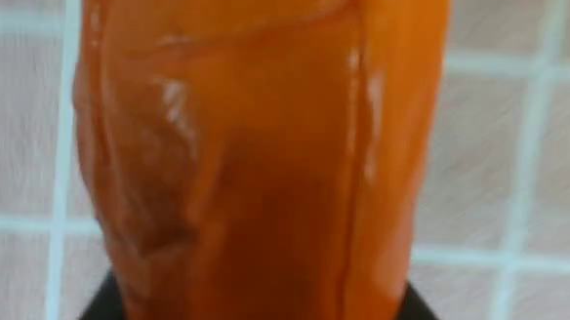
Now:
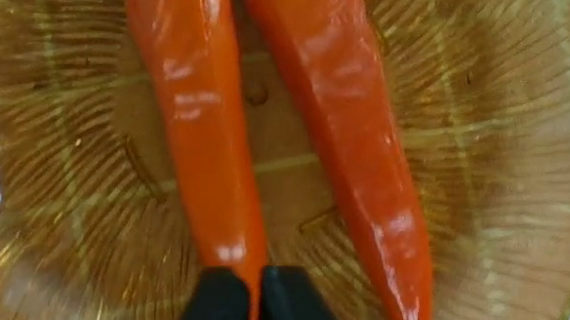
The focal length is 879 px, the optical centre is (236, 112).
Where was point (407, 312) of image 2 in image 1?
out of view
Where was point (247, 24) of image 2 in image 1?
out of view
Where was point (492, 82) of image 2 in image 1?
out of view
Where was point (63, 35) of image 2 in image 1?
out of view
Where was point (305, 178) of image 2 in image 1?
out of view
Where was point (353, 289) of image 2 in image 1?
out of view
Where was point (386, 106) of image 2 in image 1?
out of view
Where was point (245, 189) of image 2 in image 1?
out of view
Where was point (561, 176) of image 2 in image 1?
out of view
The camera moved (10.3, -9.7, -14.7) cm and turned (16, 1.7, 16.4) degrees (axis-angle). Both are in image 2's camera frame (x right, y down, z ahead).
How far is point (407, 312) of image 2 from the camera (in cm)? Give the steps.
Same point in image 1: out of view, so can't triangulate
Depth ~ 29.0 cm
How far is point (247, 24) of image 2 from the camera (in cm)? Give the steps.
Same point in image 1: out of view, so can't triangulate
Depth ~ 31.7 cm
